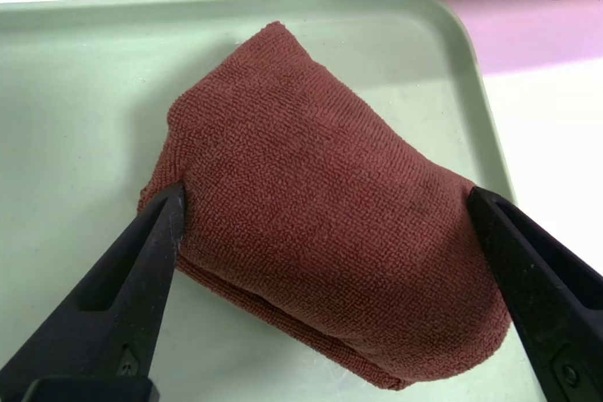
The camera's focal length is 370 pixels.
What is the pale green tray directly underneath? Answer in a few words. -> The folded reddish-brown cloth
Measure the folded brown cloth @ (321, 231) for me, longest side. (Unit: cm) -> roughly 12.5 cm
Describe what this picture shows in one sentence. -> Two black gripper fingers are on either side of a folded reddish-brown cloth lying on a pale green tray.
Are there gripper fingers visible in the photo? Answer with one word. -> Yes
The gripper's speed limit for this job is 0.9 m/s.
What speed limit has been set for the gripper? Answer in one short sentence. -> The gripper's speed limit is 0.9 m/s.
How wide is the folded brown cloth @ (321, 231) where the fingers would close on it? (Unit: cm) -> roughly 7.9 cm
